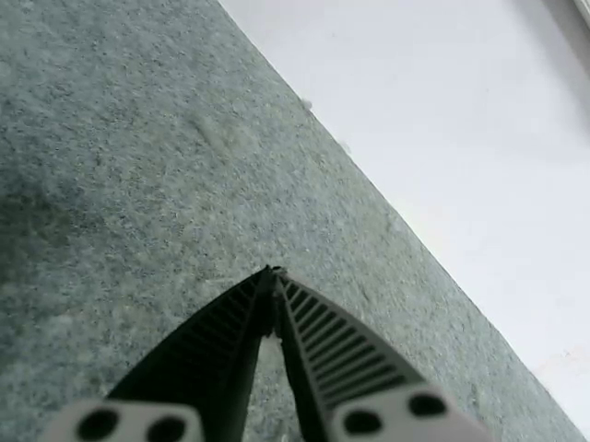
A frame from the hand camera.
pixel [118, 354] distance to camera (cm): 17.3
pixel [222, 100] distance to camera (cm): 31.6
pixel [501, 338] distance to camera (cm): 52.6
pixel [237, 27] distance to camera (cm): 39.3
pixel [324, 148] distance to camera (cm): 40.5
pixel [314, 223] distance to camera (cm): 33.1
